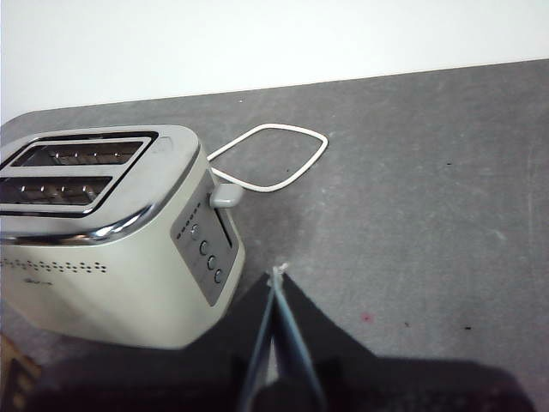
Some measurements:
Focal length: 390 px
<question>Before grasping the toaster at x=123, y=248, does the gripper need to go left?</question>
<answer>yes</answer>
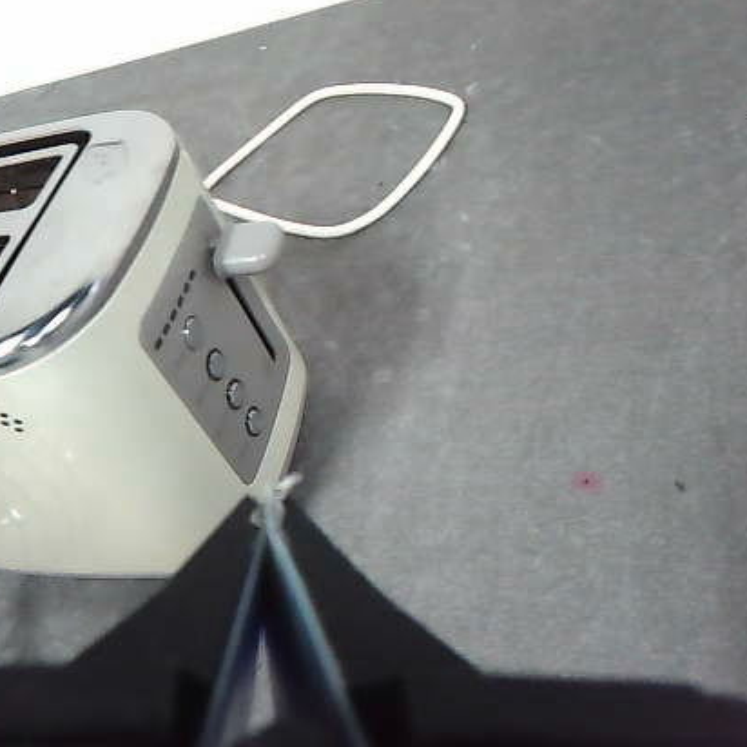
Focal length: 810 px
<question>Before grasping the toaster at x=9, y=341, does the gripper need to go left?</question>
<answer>yes</answer>
